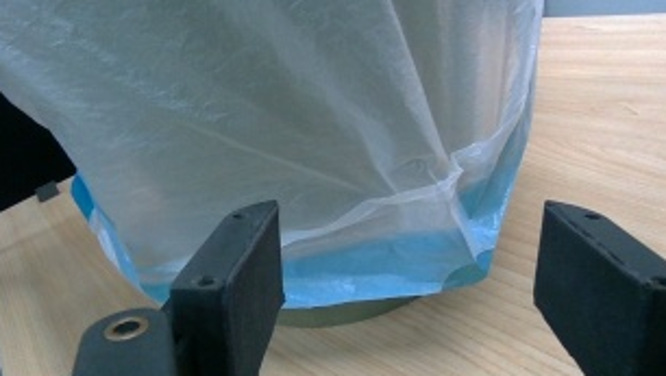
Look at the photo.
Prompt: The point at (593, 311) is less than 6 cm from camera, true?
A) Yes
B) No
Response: B

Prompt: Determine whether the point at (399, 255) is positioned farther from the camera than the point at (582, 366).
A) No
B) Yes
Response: B

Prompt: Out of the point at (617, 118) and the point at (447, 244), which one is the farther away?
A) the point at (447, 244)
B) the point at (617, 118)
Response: B

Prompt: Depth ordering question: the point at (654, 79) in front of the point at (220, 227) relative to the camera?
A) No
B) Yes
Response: A

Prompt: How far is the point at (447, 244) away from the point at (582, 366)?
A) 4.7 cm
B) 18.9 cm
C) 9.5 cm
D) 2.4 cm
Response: C

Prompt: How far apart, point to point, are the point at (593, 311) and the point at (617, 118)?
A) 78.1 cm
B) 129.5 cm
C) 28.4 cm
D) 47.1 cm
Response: C

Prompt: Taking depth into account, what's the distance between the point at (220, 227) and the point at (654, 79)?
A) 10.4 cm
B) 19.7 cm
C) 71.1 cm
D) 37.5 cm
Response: D

